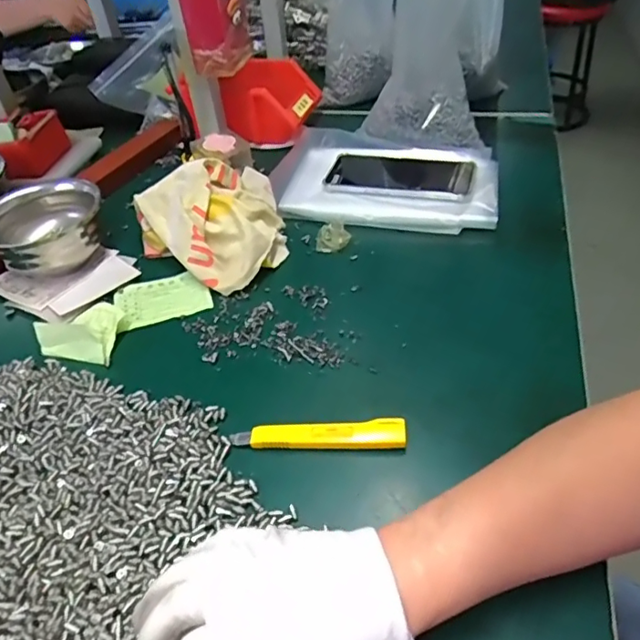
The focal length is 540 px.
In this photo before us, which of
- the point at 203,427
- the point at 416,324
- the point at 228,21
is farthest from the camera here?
the point at 228,21

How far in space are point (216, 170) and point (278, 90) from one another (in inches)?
10.48

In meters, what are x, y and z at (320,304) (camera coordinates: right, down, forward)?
(0.000, -0.015, 0.510)

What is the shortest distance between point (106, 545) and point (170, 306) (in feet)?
0.780

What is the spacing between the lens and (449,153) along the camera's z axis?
64.9 cm

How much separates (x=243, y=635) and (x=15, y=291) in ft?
1.491

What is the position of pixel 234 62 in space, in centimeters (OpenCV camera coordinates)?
(-9.8, -29.5, 61.9)

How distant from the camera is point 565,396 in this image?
0.443 m

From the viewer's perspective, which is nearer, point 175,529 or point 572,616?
point 572,616

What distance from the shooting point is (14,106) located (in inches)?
30.66

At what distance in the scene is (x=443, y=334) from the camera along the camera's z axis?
50.2 cm

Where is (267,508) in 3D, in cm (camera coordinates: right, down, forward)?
(-3.5, 12.7, 36.5)

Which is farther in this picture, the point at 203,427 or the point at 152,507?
the point at 203,427

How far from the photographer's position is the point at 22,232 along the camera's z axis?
1.875 ft

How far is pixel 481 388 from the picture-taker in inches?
17.68

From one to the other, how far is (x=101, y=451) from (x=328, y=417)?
0.564ft

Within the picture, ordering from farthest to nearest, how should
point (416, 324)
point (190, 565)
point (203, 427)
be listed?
point (416, 324) → point (203, 427) → point (190, 565)

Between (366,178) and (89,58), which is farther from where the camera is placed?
(89,58)

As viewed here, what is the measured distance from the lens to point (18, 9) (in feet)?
3.729

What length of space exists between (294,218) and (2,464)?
370mm

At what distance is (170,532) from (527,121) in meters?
0.683

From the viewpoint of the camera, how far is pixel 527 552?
280 mm

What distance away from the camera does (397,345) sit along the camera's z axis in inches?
18.47
